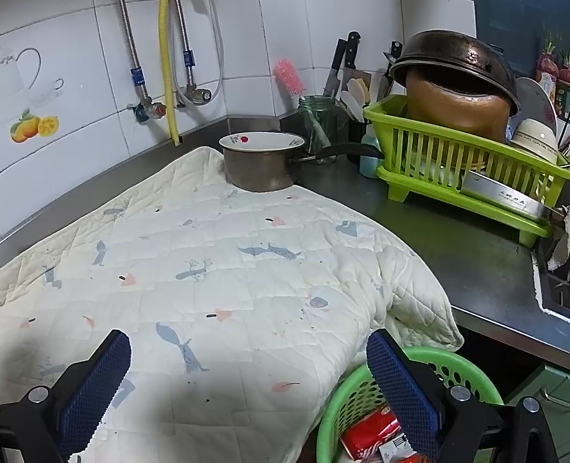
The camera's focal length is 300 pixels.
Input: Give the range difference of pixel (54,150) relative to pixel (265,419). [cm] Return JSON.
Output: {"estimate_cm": 17.1}
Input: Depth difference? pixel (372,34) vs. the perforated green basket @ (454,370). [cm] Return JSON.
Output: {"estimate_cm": 30.3}
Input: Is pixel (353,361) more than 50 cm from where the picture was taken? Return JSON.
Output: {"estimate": false}
